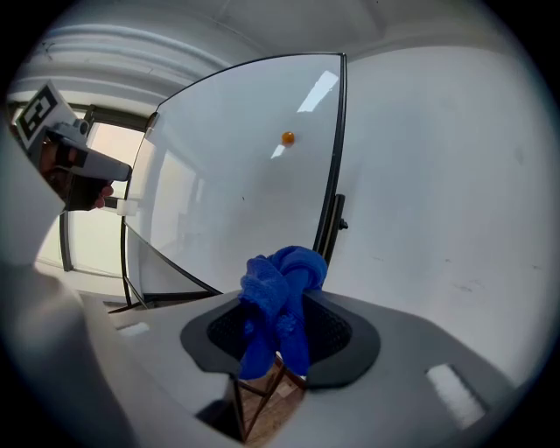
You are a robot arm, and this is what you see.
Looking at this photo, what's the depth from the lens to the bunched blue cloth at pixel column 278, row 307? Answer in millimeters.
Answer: I'd estimate 79 mm.
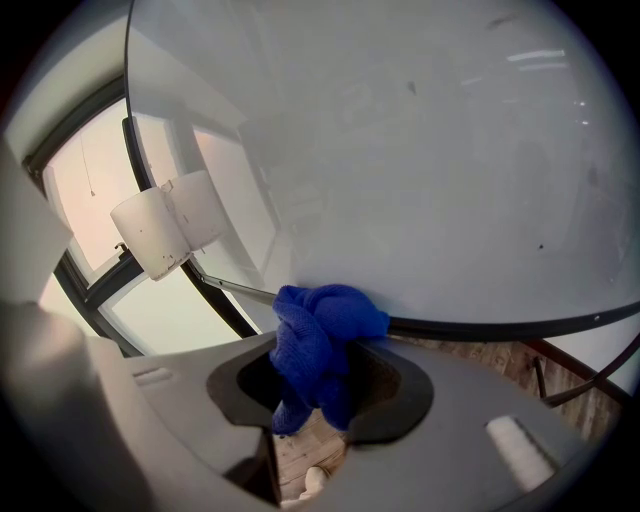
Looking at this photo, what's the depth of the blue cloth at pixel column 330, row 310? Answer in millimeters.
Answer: I'd estimate 89 mm.
